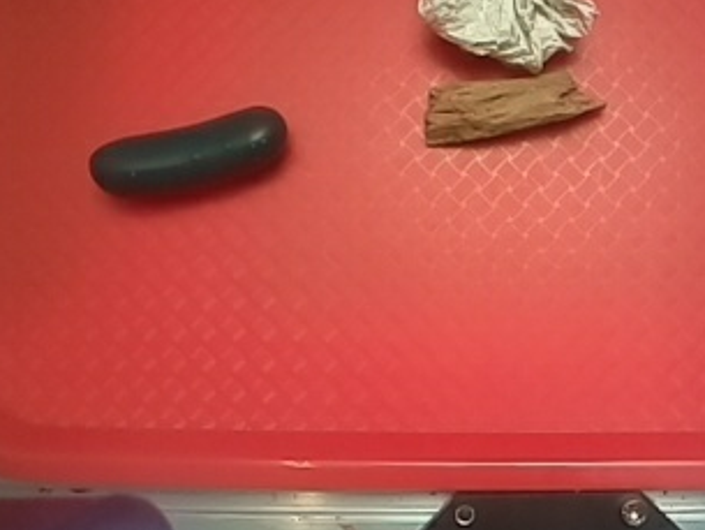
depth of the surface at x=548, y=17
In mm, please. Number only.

267

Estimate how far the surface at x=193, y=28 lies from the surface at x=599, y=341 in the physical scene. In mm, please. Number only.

199

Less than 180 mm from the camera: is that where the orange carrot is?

no orange carrot in this image

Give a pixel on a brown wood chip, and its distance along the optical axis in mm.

x=511, y=112, 274 mm

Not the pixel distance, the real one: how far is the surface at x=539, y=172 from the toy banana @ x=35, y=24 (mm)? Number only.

no toy banana in view

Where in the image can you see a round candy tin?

not in view

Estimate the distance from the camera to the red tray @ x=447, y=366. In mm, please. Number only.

282

